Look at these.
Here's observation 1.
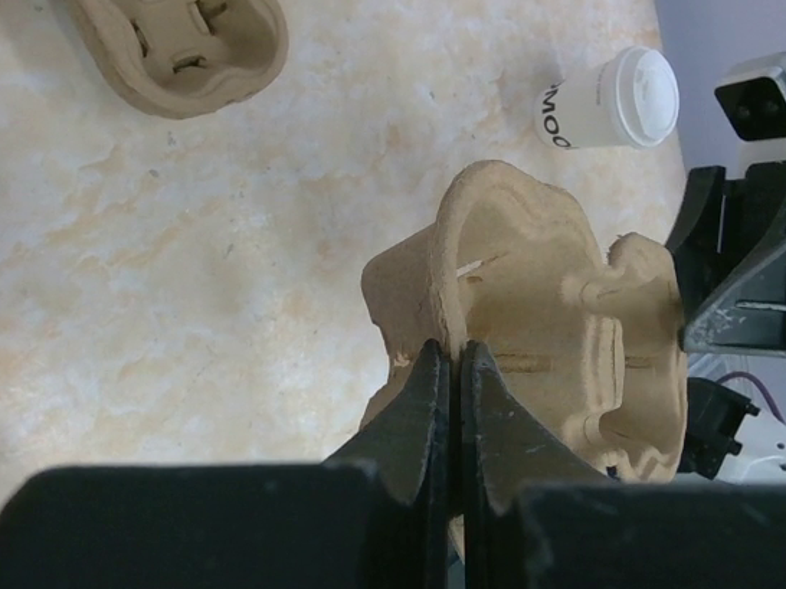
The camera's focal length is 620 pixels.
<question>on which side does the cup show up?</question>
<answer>Right</answer>
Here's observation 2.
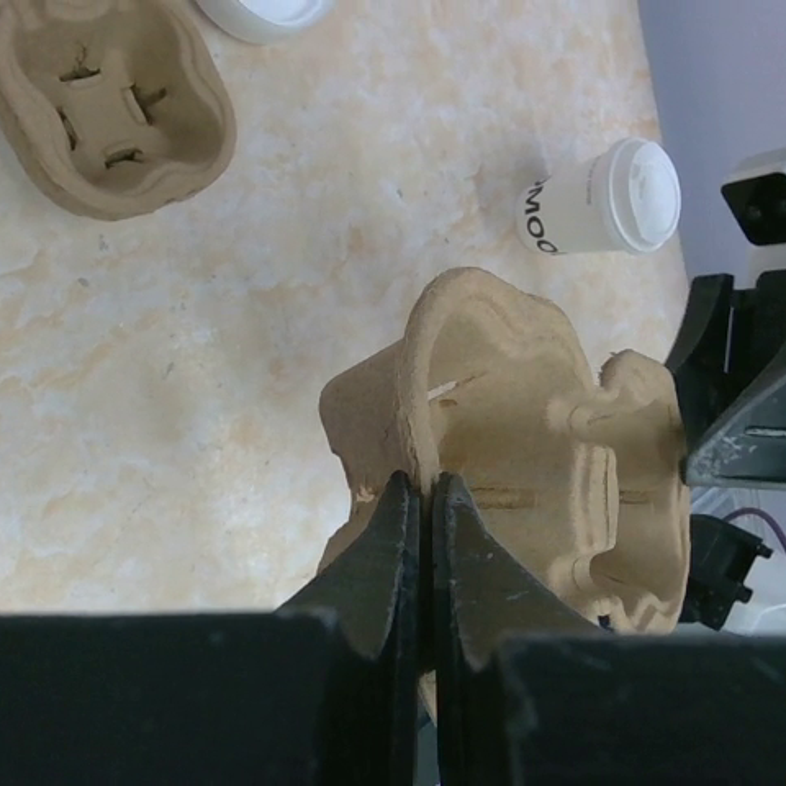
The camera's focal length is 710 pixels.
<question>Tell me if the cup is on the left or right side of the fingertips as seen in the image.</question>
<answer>Right</answer>
